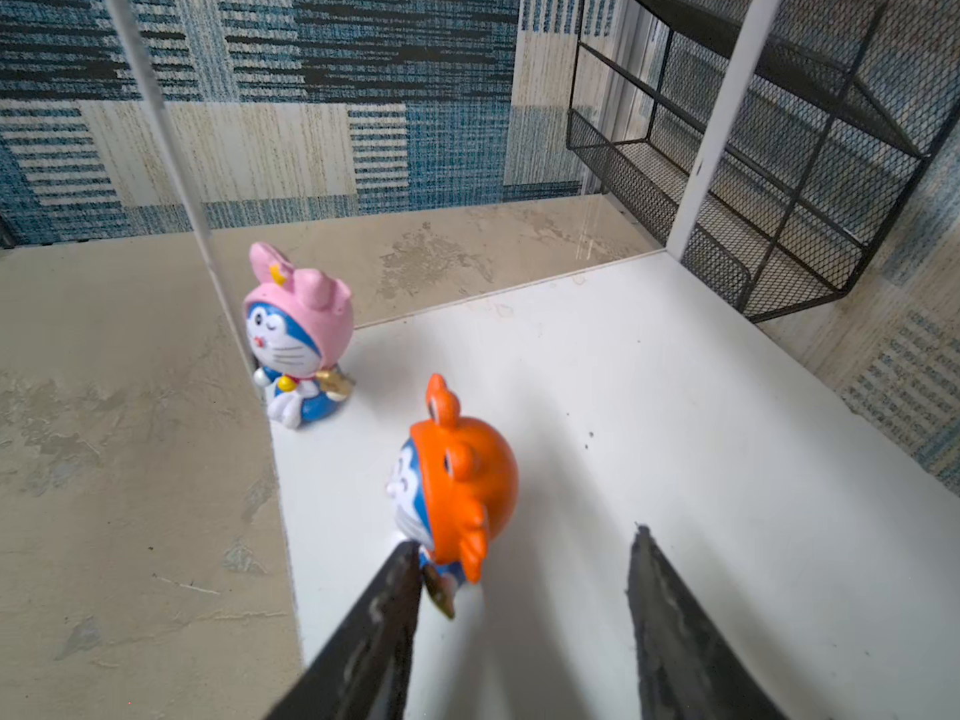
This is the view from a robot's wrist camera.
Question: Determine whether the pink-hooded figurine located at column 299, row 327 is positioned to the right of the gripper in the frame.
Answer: No

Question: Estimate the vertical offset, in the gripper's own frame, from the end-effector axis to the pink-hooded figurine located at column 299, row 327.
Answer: Up: 0.029 metres

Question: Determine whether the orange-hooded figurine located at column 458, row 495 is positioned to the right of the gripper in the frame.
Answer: No

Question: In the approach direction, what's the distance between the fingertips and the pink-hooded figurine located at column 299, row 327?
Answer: About 0.046 metres

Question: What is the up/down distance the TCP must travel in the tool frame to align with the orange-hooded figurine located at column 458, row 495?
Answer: Up: 0.018 metres

